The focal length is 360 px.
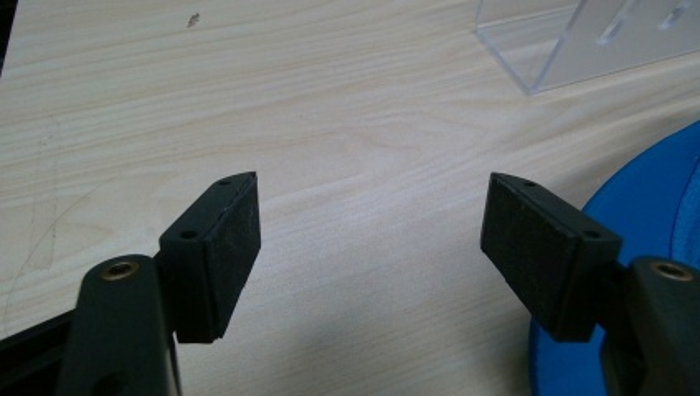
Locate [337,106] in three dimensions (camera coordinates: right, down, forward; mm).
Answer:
(-7, -50, 194)

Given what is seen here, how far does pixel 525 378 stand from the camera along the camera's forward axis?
127 millimetres

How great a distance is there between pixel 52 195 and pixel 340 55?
0.17 m

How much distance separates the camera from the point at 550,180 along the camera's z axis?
6.72 inches

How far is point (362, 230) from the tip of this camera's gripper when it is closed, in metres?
0.05

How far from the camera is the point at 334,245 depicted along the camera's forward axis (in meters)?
0.15

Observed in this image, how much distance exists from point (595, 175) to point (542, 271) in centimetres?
12.2

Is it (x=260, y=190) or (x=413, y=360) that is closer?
(x=413, y=360)

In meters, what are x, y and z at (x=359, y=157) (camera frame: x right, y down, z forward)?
(0.004, -0.020, 0.177)

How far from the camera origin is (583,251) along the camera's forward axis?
0.07 meters

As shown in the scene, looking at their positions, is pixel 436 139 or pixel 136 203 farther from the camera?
pixel 436 139

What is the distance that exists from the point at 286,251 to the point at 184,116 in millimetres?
99

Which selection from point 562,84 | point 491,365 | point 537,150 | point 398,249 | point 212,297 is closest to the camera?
point 212,297

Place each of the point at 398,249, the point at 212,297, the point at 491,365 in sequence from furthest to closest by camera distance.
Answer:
the point at 398,249 → the point at 491,365 → the point at 212,297

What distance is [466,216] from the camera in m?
0.16

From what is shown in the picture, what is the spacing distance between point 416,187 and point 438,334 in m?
0.07

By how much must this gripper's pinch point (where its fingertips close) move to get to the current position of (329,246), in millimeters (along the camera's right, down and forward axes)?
(-19, 19, 41)

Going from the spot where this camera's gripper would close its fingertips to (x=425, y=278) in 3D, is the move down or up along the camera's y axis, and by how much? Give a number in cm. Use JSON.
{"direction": "down", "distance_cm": 3.0}

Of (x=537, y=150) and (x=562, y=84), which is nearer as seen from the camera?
(x=537, y=150)

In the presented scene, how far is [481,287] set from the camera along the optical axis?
14.3 cm

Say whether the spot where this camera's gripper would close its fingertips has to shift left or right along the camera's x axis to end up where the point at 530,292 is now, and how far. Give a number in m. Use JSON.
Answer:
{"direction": "right", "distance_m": 0.033}

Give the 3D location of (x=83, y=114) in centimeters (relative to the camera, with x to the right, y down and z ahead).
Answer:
(-14.3, -4.5, 19.0)

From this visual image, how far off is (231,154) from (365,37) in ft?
0.38

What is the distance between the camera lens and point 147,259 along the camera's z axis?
71 mm

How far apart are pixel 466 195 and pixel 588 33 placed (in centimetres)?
9.9

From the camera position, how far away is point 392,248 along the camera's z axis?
0.499 ft

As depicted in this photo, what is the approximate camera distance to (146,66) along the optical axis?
0.21m
